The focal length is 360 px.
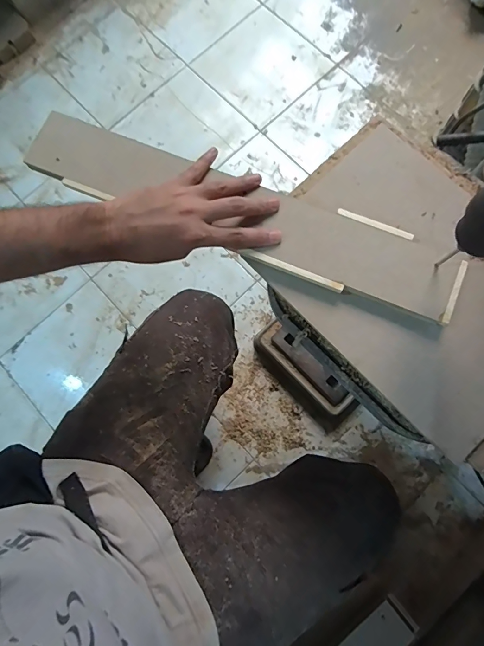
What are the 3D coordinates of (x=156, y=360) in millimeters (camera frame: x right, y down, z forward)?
(-121, 53, 515)

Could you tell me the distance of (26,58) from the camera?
1.047 meters

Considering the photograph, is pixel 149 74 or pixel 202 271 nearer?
pixel 202 271

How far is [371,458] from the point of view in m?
0.824

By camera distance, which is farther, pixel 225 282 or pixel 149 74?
pixel 149 74

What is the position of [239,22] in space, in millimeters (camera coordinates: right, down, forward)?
(-6, -882, 1073)

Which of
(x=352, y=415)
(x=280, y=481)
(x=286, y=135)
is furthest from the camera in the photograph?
(x=286, y=135)

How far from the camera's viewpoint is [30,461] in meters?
0.460

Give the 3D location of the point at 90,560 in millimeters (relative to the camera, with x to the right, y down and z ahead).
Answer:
(-146, 229, 352)

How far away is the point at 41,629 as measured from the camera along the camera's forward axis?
0.833ft

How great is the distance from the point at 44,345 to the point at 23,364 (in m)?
0.068

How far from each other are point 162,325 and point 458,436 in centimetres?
40.1

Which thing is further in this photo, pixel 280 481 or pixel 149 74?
pixel 149 74

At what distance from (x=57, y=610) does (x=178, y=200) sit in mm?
337

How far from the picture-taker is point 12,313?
92.1 centimetres

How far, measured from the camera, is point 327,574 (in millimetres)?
444

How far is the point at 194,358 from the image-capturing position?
541 millimetres

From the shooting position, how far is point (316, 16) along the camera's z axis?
1.064m

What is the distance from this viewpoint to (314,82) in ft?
3.372

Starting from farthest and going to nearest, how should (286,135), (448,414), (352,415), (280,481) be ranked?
1. (286,135)
2. (352,415)
3. (280,481)
4. (448,414)

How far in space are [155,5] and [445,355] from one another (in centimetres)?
132.1

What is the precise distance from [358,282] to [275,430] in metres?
0.575

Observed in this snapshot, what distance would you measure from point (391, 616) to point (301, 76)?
4.097 ft
